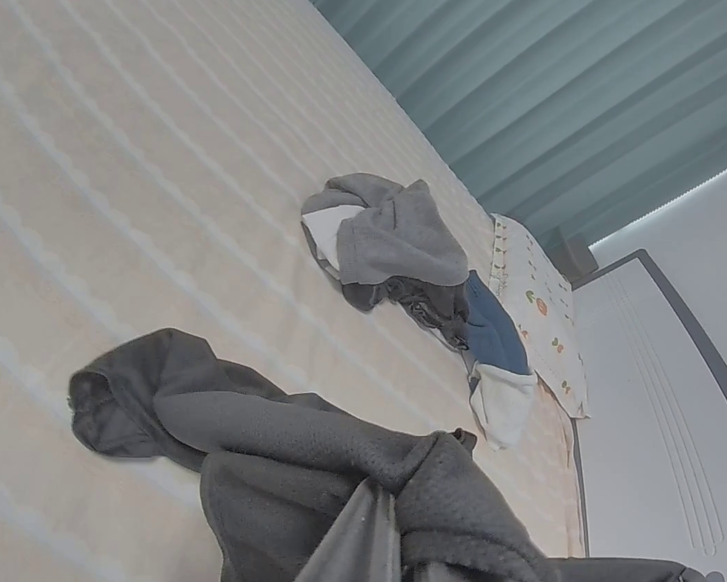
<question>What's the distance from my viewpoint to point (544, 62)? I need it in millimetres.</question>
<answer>~1212 mm.</answer>
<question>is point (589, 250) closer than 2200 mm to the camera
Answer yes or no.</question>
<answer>Yes.</answer>
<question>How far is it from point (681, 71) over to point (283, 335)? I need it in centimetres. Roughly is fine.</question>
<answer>~180 cm.</answer>
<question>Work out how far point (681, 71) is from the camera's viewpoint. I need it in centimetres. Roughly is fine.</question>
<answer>~100 cm.</answer>
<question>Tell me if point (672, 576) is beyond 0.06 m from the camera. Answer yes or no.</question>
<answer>Yes.</answer>
